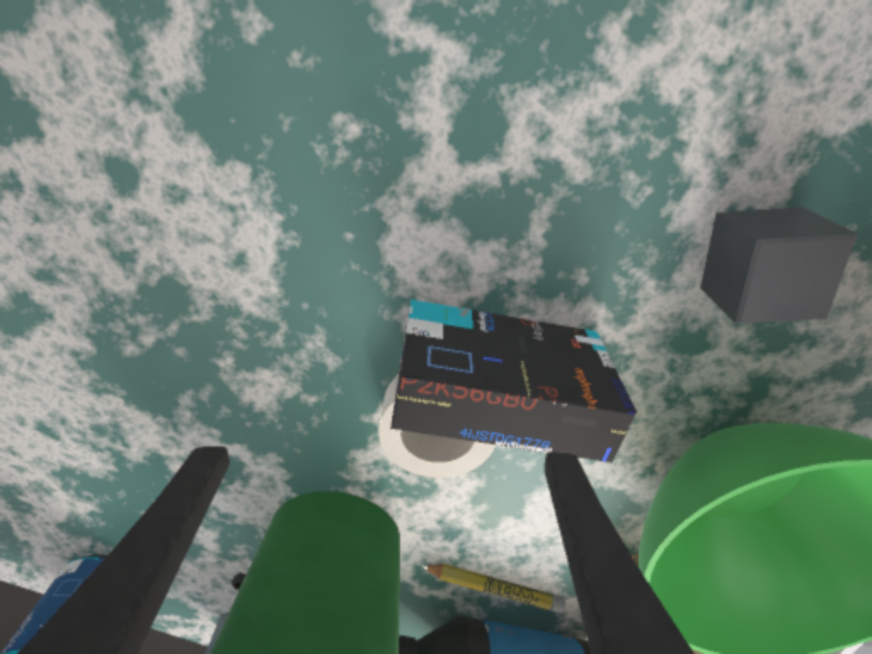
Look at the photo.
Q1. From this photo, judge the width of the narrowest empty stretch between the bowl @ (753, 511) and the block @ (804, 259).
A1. around 4cm

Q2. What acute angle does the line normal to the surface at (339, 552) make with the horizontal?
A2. around 4 degrees

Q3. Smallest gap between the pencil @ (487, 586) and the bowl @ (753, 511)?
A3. around 7cm

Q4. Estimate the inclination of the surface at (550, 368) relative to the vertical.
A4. around 0 degrees

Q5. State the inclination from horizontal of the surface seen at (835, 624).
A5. around 76 degrees

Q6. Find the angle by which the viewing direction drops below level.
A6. around 60 degrees

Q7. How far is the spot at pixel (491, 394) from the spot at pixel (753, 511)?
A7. around 19cm

